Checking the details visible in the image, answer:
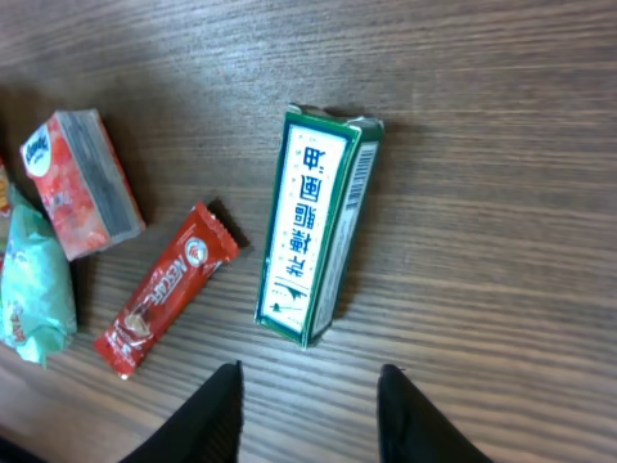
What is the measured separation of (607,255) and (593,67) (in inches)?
2.41

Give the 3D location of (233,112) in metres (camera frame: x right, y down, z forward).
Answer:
(-0.035, -0.056, 0.195)

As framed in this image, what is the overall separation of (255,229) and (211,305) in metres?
0.059

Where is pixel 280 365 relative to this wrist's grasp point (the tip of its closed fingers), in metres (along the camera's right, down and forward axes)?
(-0.015, 0.037, 0.128)

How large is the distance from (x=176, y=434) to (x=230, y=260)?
159 millimetres

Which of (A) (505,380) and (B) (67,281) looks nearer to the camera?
(A) (505,380)

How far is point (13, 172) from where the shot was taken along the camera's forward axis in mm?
297

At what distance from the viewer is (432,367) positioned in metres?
0.181

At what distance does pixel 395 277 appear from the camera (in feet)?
0.583

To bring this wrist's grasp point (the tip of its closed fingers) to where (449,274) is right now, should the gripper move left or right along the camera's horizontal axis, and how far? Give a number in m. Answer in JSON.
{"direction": "right", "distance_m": 0.056}

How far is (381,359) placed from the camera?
192mm

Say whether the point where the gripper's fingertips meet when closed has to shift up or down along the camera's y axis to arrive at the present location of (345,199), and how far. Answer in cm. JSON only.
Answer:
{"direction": "up", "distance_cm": 4.6}

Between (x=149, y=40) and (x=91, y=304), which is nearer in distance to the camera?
(x=149, y=40)

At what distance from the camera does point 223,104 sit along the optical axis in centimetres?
19.7

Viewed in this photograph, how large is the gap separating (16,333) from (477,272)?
0.293 meters

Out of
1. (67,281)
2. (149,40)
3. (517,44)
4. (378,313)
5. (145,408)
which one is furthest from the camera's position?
(145,408)

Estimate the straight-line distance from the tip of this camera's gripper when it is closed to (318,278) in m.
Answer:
0.072

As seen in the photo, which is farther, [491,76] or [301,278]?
[301,278]

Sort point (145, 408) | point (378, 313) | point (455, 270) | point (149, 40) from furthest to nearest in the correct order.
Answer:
point (145, 408) → point (149, 40) → point (378, 313) → point (455, 270)

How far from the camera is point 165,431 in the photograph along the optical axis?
0.063m

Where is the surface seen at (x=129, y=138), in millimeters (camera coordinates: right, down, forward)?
(-100, -52, 232)

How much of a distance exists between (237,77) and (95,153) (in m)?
0.093

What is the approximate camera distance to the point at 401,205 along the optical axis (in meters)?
0.168

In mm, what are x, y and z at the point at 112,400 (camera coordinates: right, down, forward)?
(-148, 128, 314)

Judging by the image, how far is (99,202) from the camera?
0.719 feet

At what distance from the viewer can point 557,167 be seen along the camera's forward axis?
0.457ft

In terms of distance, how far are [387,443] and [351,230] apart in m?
0.094
